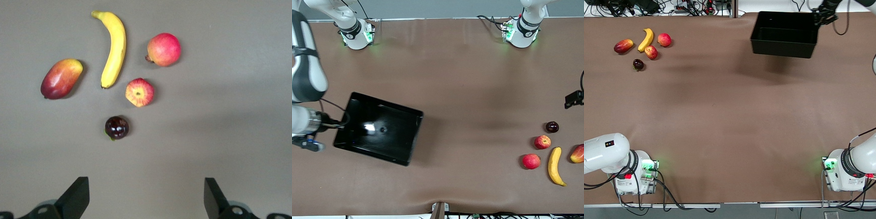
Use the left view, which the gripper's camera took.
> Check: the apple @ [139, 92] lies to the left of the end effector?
Yep.
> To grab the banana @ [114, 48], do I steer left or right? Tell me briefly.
Going by the photo, left.
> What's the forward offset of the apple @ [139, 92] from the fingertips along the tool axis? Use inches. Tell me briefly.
11.9 inches along the approach axis.
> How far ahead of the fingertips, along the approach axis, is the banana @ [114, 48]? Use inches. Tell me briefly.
It's 12.7 inches.
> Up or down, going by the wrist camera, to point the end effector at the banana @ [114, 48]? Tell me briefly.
Move up in the image.
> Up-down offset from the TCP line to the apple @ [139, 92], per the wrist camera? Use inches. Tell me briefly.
About 3.4 inches up.
